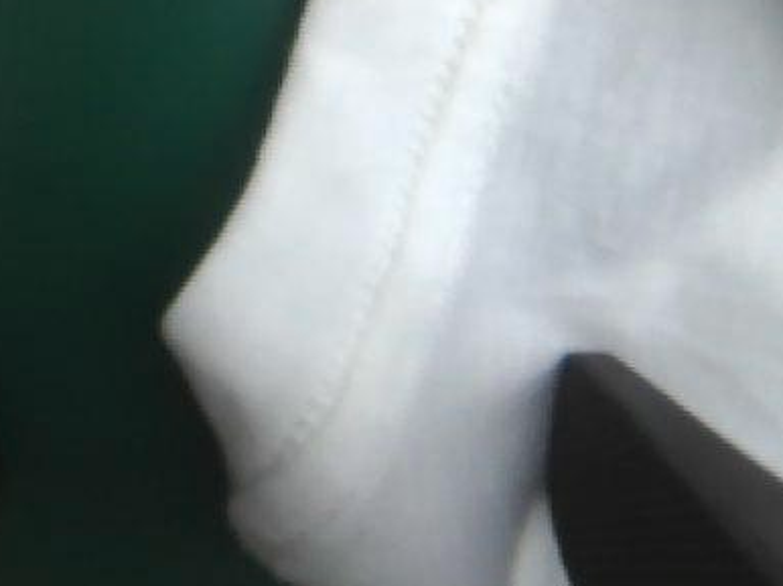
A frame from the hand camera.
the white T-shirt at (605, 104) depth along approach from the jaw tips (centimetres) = 0.6
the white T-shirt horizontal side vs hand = right
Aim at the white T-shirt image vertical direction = up
